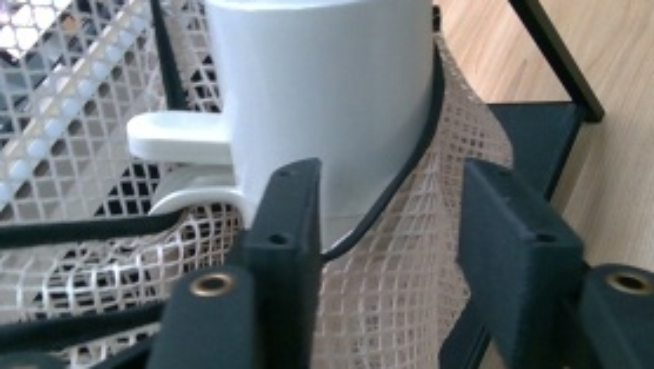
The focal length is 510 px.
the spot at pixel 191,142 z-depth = 15.7 cm.
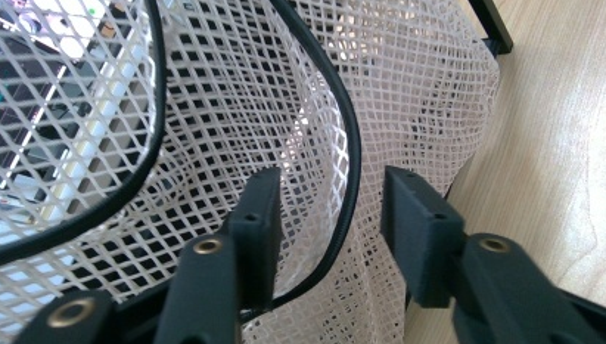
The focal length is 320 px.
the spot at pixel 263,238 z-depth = 7.2 cm.
